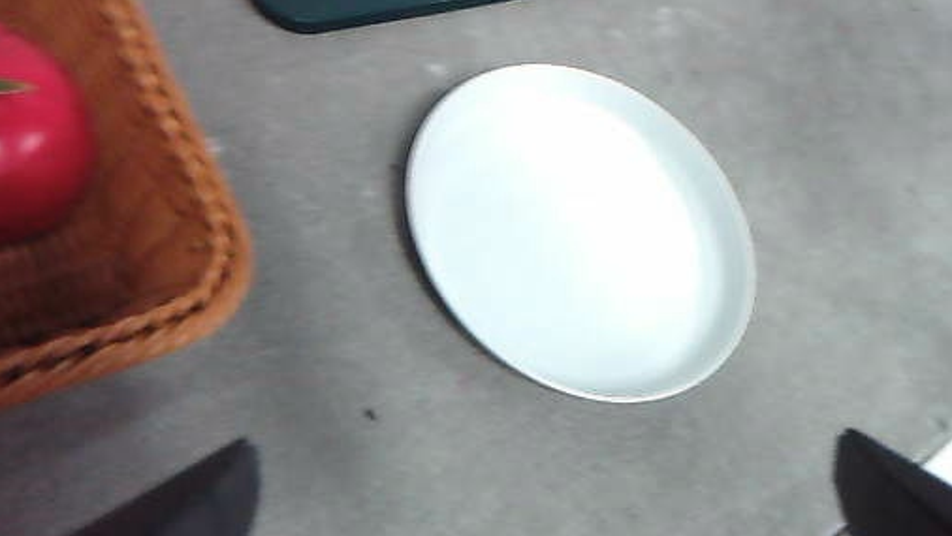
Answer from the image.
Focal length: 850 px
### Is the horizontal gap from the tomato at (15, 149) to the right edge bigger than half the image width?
yes

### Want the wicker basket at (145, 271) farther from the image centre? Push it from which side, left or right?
right

